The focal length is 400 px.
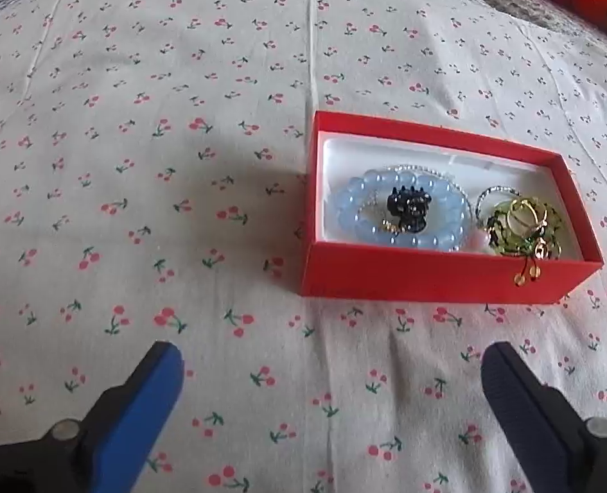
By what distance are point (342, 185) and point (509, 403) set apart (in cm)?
15.5

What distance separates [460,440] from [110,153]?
29.0 cm

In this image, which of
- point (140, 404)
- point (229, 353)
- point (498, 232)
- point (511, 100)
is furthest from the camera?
point (511, 100)

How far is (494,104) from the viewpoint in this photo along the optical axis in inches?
13.58

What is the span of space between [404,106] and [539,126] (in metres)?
0.164

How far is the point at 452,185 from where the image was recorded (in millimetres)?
228

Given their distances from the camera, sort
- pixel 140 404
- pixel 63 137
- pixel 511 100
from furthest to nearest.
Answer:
pixel 511 100 → pixel 63 137 → pixel 140 404

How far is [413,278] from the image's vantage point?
0.655 ft

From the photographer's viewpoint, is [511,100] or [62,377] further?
[511,100]

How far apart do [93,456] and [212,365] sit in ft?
0.425

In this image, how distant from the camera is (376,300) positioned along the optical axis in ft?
0.733

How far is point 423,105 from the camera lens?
31.8cm

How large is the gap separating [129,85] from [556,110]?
444 millimetres

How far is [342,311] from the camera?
0.709ft

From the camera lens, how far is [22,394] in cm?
16.0

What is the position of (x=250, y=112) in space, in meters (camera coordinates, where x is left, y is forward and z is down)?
(0.041, 0.290, -0.102)

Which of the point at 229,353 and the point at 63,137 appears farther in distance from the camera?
the point at 63,137

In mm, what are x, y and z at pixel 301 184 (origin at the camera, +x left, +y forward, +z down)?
(1, 260, -41)

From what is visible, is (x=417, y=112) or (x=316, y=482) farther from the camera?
(x=417, y=112)

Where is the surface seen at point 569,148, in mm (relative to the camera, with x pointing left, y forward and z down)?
(-273, 332, -101)

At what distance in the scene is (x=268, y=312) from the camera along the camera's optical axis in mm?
207

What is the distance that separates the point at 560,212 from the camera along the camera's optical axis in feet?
0.733

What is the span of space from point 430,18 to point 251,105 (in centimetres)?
24.2
